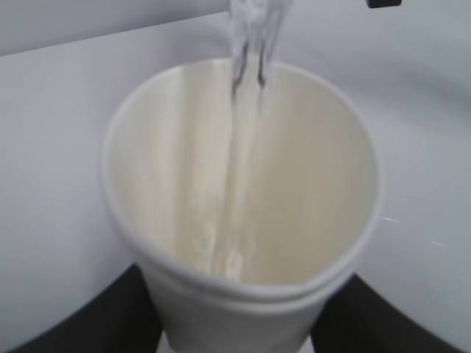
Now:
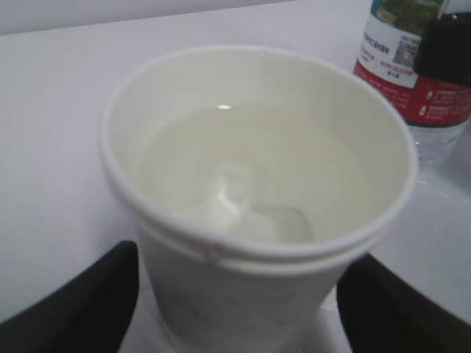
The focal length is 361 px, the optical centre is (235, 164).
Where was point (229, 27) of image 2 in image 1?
[187, 48]
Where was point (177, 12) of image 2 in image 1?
[135, 30]
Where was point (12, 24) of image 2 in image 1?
out of view
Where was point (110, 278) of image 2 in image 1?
on the gripper
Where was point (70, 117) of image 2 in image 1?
[37, 162]
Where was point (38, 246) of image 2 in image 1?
[21, 301]
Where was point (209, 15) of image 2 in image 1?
[166, 34]
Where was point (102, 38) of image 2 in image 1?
[62, 67]
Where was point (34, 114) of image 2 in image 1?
[2, 161]
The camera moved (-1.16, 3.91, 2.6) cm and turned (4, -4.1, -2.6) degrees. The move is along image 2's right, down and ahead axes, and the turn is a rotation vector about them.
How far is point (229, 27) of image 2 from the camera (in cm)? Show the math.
Same point in image 1: (187, 48)
Lens distortion: small
With the camera's turn undone = (187, 48) rotated by (-4, 4.1, 2.6) degrees = (218, 74)
Shift in y = 74 - 27 = 47 px
Pixels from centre = 74 - 164 = -90 px
Depth = (focal length * move down - pixels from centre * move ahead) / shift = (361 * 3.91 - (-90) * 2.6) / 47 = (1411.51 - (-234)) / 47 = 1645.51 / 47 = 35.0 cm
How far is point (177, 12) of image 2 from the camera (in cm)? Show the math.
Same point in image 1: (135, 30)
Lens distortion: small
With the camera's turn undone = (135, 30) rotated by (-4, 4.1, 2.6) degrees = (170, 56)
Shift in y = 56 - 12 = 44 px
Pixels from centre = 56 - 164 = -108 px
Depth = (focal length * move down - pixels from centre * move ahead) / shift = (361 * 3.91 - (-108) * 2.6) / 44 = (1411.51 - (-280.8)) / 44 = 1692.31 / 44 = 38.5 cm
